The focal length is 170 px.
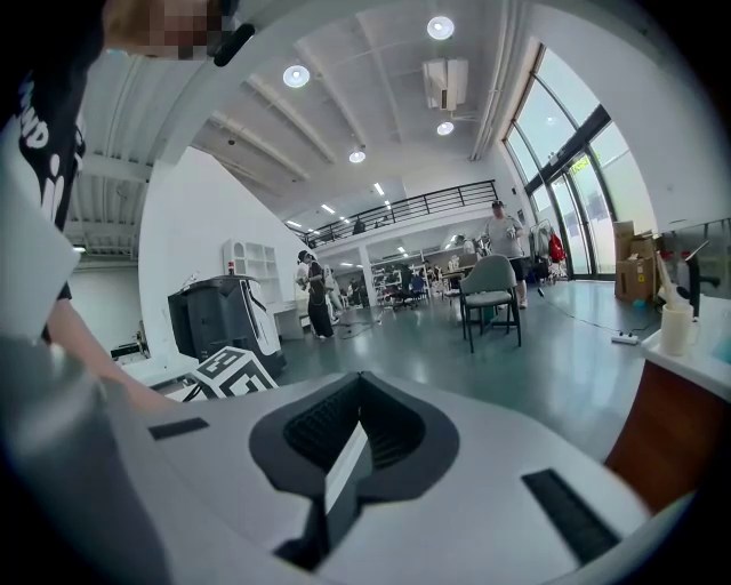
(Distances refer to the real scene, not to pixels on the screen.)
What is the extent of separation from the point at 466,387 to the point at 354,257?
19.908 feet

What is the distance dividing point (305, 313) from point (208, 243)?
210.6cm

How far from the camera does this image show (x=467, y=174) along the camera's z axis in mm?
4983

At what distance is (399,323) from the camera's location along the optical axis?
2.975 m

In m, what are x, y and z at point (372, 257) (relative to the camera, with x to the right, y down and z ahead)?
(0.304, -1.325, 7.101)

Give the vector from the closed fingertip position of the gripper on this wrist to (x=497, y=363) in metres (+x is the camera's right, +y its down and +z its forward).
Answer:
(0.989, 0.503, 0.936)

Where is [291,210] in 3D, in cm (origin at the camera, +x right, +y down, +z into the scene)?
(-314.6, -335.4, 665.7)

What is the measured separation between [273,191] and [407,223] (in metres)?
5.932

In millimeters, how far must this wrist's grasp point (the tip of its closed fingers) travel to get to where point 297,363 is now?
2133

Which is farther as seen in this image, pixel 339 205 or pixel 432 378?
pixel 339 205

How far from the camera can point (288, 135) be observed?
437.2cm

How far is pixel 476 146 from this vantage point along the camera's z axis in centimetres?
409.3

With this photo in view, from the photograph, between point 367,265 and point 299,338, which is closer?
point 299,338

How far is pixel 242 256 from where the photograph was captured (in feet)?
8.070

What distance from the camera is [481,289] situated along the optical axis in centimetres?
125.0

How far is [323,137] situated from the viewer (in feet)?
15.778

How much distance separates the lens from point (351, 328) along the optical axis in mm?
3300

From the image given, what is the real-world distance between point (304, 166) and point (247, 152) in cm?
226.8

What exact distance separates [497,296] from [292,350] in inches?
105.82

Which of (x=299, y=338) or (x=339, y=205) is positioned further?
(x=339, y=205)

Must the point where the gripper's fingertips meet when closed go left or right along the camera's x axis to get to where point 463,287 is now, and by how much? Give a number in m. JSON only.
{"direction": "right", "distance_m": 0.849}

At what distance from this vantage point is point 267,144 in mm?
4462

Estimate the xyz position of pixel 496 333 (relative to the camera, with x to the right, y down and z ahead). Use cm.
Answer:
(139.6, 46.8, 155.8)

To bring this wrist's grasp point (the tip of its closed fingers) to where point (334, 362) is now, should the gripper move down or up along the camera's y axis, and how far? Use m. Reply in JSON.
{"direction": "down", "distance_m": 0.752}

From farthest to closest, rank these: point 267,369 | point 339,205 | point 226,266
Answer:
point 339,205, point 226,266, point 267,369

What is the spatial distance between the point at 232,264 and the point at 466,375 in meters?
2.278

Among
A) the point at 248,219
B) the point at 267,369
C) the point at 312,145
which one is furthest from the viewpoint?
the point at 312,145
